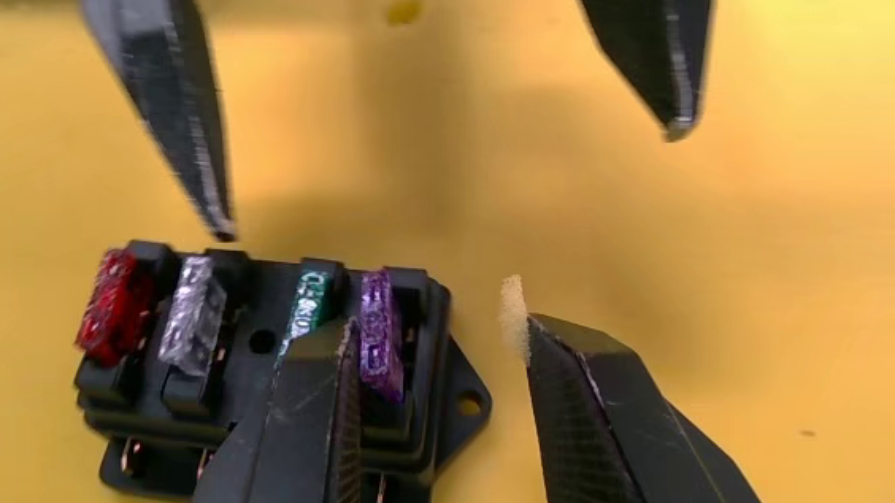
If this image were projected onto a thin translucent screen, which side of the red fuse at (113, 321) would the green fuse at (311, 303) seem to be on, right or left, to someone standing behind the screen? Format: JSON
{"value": "left"}

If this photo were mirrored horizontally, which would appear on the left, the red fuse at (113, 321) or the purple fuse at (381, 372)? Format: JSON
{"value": "the purple fuse"}

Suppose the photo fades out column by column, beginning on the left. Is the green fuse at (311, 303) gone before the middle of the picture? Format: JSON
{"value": "yes"}

